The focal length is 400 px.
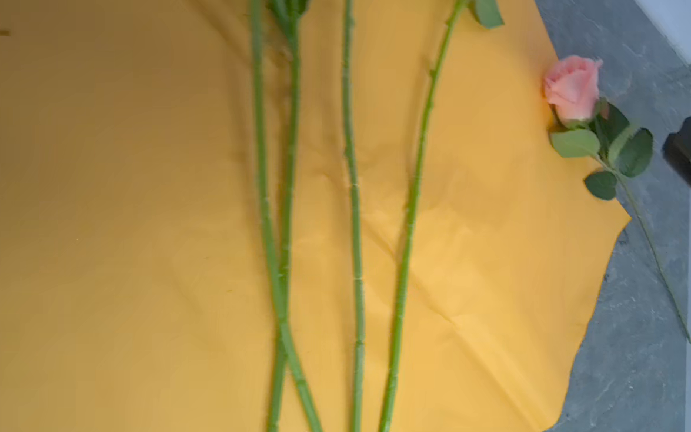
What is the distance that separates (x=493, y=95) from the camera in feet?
1.07

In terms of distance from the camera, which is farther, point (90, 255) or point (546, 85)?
point (546, 85)

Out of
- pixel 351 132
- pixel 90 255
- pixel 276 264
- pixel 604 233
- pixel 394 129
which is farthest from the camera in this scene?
pixel 604 233

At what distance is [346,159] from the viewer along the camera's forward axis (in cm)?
25.6

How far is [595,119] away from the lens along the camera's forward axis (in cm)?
36.1

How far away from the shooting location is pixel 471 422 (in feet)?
0.93

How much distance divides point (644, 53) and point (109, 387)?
0.65 metres

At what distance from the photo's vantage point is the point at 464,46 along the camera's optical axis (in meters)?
0.32

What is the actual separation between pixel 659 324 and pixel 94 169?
1.985 feet

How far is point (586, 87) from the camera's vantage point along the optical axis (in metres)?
0.34

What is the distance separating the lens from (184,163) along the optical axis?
8.53 inches

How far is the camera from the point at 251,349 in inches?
8.72

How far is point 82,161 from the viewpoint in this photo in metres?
0.20

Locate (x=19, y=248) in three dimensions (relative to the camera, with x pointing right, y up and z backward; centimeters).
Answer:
(-12.7, -1.4, -18.7)

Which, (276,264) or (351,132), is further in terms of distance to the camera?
(351,132)

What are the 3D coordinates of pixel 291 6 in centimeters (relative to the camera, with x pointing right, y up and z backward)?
(-2.6, 10.7, -23.7)

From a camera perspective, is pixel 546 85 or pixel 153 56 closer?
pixel 153 56

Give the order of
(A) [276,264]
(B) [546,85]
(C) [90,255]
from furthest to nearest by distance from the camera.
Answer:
1. (B) [546,85]
2. (A) [276,264]
3. (C) [90,255]

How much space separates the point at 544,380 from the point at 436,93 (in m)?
0.25

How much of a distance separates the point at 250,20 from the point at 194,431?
7.83 inches

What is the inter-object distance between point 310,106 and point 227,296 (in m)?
0.11

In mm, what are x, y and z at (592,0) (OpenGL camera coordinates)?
(286, 233, -427)

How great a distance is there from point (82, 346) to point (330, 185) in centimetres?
13.8
